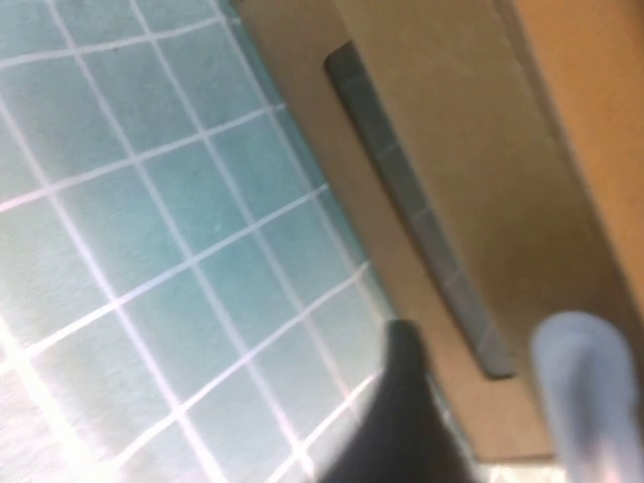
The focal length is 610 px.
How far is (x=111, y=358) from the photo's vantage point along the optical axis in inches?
9.35

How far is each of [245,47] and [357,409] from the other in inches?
7.80

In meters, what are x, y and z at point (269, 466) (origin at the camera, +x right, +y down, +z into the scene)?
(-0.020, 0.097, 0.270)

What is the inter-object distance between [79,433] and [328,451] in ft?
0.39

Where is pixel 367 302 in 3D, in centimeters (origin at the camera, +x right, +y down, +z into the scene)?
(3.0, 3.0, 33.8)

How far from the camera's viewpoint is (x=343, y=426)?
300mm

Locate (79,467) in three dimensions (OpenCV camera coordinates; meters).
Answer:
(-0.083, 0.078, 0.218)

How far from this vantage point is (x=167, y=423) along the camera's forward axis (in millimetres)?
246

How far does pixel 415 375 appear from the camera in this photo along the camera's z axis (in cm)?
9.0

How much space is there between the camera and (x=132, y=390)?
9.45 inches

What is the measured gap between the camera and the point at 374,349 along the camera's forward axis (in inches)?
13.12

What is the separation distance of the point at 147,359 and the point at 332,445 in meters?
0.10

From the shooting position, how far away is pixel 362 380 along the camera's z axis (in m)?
0.32

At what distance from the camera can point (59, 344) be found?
226mm

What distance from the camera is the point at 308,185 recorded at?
1.077ft

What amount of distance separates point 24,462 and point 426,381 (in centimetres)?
16.9
